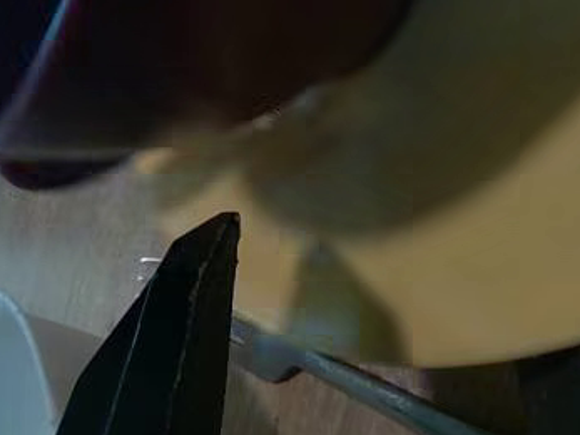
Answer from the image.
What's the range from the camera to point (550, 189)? 86 millimetres
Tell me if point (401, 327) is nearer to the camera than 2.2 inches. nope
